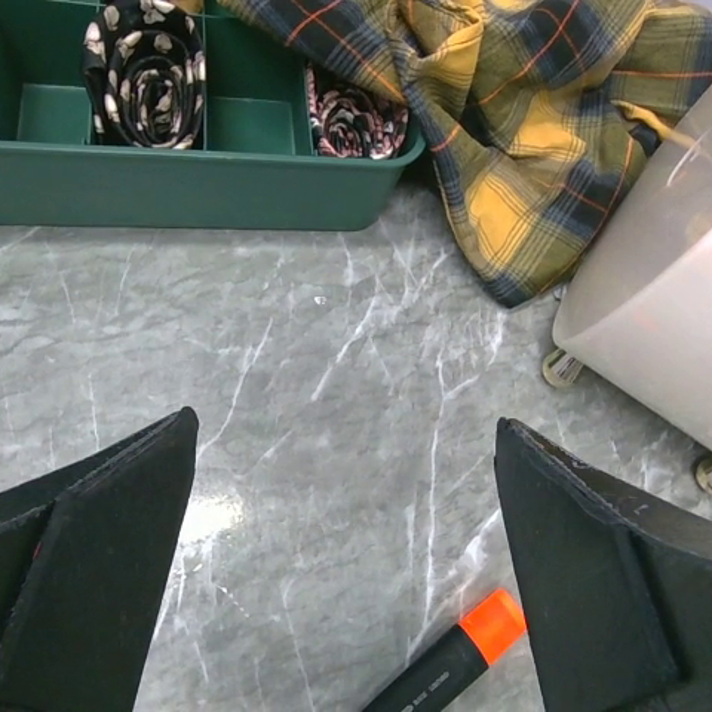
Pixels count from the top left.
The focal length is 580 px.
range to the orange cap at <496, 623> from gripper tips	21.9 cm.
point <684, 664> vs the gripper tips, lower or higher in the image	Lower.
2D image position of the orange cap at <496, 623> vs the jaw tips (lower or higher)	Lower.
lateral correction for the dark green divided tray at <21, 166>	Left.
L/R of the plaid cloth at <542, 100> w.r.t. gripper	Right.
